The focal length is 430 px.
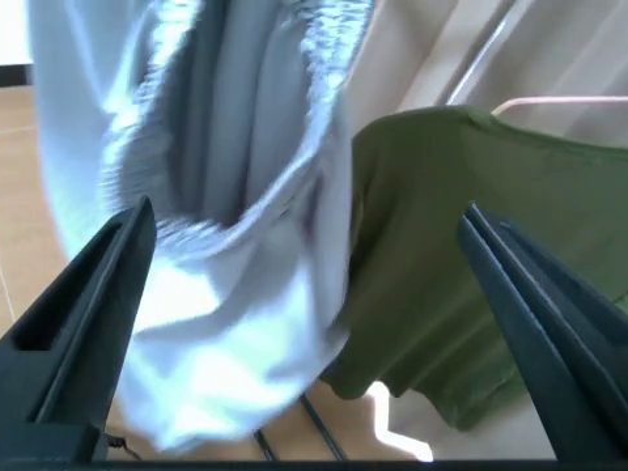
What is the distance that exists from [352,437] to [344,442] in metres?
0.03

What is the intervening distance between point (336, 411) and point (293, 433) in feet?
0.42

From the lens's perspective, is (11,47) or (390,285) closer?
(390,285)

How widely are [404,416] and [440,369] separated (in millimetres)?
497

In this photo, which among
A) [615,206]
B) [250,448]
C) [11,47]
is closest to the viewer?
[615,206]

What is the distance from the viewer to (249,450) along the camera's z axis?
38.91 inches

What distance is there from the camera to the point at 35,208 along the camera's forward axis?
120.4cm

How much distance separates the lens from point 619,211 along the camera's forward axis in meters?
0.44

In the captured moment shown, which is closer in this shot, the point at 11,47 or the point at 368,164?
the point at 368,164

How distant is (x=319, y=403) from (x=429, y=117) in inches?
34.58

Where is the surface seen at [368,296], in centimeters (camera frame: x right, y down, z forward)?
(6.6, 7.6, 54.0)

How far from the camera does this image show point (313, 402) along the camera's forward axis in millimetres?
1093

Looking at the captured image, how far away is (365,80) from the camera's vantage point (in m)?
0.82

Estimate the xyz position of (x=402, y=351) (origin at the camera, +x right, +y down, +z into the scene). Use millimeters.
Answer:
(120, 161, 600)

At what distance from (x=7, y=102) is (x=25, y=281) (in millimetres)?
745

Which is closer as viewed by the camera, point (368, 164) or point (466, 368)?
point (368, 164)

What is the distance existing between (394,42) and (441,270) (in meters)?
0.44

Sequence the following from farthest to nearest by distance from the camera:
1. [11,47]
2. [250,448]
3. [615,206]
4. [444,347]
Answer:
[11,47] > [250,448] > [444,347] > [615,206]

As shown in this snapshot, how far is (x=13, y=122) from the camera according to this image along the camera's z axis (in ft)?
4.46

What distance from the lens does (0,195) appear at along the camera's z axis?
119.6cm

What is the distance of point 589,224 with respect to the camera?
0.45 m

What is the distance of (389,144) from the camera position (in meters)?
0.43

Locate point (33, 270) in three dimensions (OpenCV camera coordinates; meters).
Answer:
(-0.770, 0.096, 1.098)
